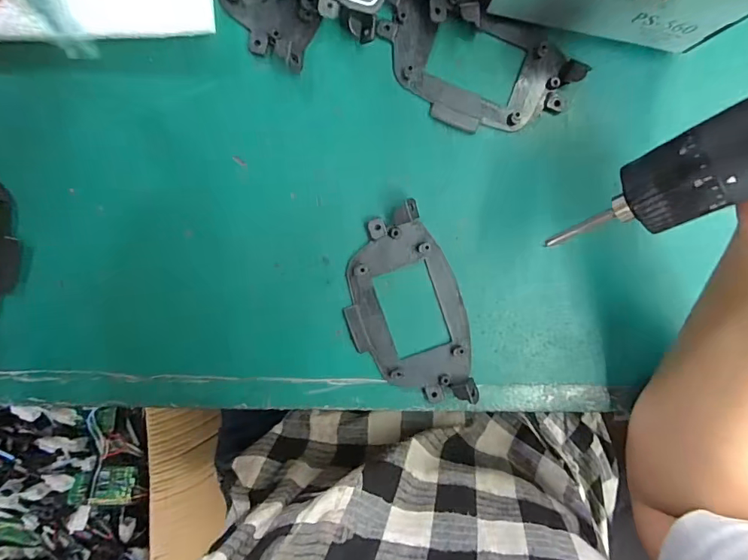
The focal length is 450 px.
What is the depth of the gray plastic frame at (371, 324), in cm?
27.3
